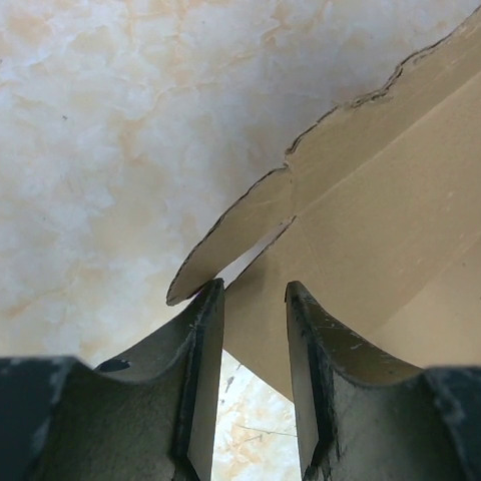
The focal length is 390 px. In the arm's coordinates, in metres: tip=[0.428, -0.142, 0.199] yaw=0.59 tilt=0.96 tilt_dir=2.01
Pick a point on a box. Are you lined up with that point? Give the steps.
Box: at (480, 261)
Going straight down, the gripper lands at: (252, 289)
Gap right in the image ≈ 0.257 m
Gap up in the image ≈ 0.017 m
Image right, in the arm's axes = (cos(yaw), sin(yaw)) = (cos(0.59), sin(0.59)) = (0.831, 0.556)
Image up, in the arm's axes = (-sin(yaw), cos(yaw)) = (-0.556, 0.831)
Move = gap right × image right + gap up × image up = 0.257 × (0.831, 0.556) + 0.017 × (-0.556, 0.831) = (0.204, 0.157) m
Goal = tip + move = (0.428, -0.142) + (0.204, 0.157) = (0.632, 0.015) m
Length of the move = √(0.204² + 0.157²) = 0.257 m
Lined up (within 0.02 m)? 0.257 ≥ 0.02, so no
